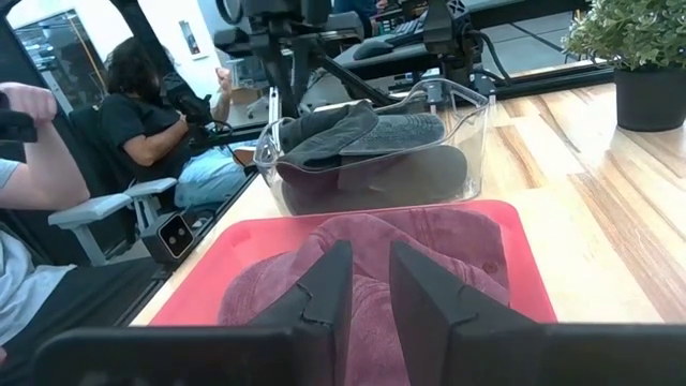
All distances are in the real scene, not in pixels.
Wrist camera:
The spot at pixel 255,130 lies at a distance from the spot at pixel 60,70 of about 335.5cm.
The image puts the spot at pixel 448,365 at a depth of 6.2cm.
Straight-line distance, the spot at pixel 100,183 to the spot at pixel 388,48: 145.7cm.
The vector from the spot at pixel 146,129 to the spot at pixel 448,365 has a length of 179.1cm.
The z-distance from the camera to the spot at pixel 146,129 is 157.3cm.
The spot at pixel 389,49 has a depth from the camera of 105.4cm.
